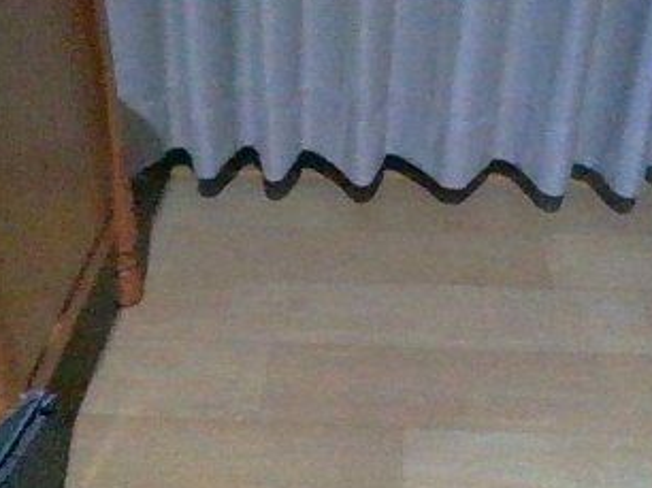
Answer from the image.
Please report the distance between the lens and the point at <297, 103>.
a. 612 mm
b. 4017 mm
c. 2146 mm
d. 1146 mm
d. 1146 mm
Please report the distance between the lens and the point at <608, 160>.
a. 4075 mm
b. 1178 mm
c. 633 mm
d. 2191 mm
b. 1178 mm
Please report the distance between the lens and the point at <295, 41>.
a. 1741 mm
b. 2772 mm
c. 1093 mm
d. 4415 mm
c. 1093 mm
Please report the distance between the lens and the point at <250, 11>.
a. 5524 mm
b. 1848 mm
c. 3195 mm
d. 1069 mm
d. 1069 mm
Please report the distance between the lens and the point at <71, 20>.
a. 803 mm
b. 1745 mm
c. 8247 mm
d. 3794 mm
a. 803 mm
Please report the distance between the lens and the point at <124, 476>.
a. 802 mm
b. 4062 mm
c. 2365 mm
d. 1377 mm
a. 802 mm
